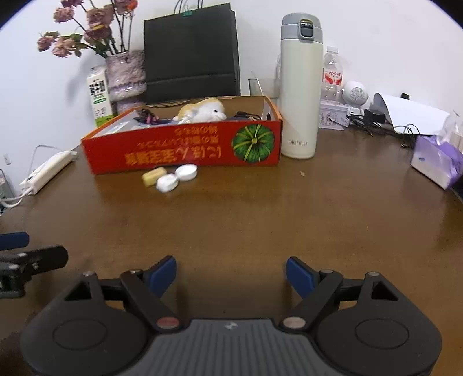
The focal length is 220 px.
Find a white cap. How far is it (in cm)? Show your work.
Location: (166, 183)
Opposite edges: (156, 187), (177, 178)
Size in pixels = √((177 - 156)² + (187 - 178)²) = 23 px
Actual size ≈ 3.0 cm
Depth = focal length · actual size / size in pixels = 220 · 3.0 / 23 = 28.7 cm
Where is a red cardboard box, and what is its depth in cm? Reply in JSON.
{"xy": [229, 143], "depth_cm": 28.3}
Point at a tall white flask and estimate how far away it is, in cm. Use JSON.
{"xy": [301, 29], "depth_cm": 19.5}
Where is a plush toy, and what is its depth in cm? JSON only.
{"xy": [209, 110], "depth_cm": 36.0}
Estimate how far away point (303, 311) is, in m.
0.062
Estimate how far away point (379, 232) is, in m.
0.190
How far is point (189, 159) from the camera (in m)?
0.302
